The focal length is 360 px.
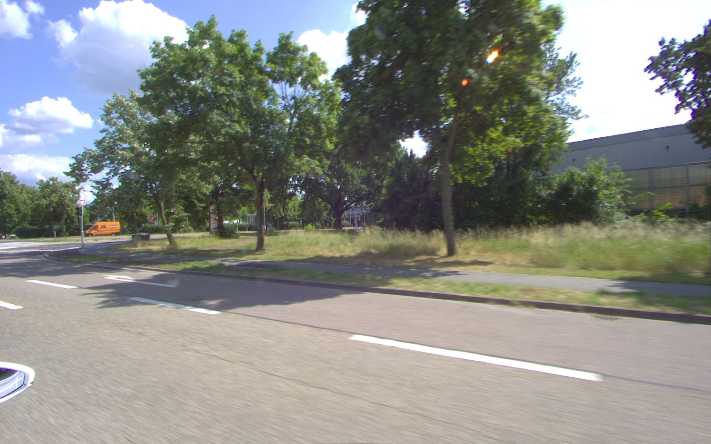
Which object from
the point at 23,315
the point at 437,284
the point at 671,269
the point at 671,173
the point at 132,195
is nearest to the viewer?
the point at 23,315

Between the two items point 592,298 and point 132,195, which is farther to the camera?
point 132,195

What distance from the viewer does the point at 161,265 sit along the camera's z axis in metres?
14.1

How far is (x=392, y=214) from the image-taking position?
32.0 m

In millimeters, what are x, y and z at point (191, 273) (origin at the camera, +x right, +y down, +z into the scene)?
(-5721, 1519, 12662)

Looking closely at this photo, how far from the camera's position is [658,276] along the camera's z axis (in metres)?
9.52

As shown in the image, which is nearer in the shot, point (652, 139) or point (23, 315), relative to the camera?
point (23, 315)

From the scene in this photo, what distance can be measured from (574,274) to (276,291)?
8.15 metres

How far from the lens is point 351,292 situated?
8.96 meters

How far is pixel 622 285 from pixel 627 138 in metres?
31.8

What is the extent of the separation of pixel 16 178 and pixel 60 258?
73.5m

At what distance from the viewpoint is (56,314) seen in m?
6.70

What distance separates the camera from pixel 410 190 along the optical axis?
95.5ft

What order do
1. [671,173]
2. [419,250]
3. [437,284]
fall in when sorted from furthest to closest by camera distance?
[671,173], [419,250], [437,284]

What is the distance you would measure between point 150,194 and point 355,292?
23.6m

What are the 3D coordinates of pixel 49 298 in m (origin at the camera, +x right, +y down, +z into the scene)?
(-6.90, 1.52, 8.20)

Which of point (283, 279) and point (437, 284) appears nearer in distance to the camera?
point (437, 284)

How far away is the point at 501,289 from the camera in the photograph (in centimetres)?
842

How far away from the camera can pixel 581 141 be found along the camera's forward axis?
1407 inches

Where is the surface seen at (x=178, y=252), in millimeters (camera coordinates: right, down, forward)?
(-10078, 1313, 20664)

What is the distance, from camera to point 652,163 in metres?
31.9

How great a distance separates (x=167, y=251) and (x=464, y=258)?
16.3 m

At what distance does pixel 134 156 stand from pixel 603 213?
29.3m
